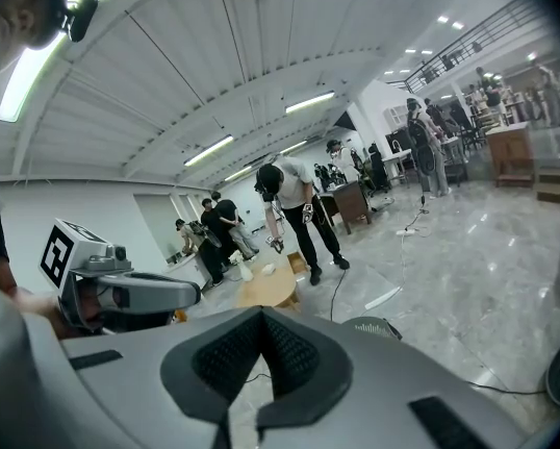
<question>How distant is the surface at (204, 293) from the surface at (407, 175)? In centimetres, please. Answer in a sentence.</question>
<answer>The distance is about 525 centimetres.</answer>
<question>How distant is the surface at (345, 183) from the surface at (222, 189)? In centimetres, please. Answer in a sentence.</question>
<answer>The distance is about 388 centimetres.</answer>
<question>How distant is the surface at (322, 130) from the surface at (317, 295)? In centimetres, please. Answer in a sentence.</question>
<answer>The distance is about 518 centimetres.</answer>
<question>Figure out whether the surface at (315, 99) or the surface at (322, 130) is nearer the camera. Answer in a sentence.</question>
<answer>The surface at (315, 99) is closer.</answer>
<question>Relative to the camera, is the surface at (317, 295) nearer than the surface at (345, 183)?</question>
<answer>Yes.</answer>
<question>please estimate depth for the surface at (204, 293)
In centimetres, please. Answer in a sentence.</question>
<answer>That's 285 centimetres.</answer>
